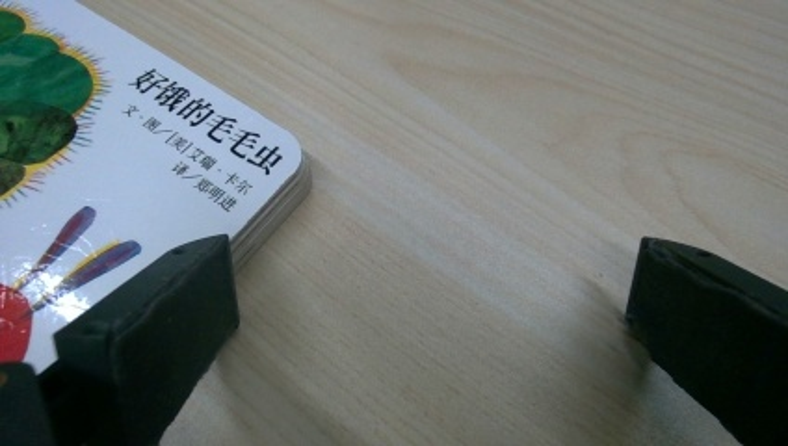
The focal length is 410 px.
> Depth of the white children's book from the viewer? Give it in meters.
0.104
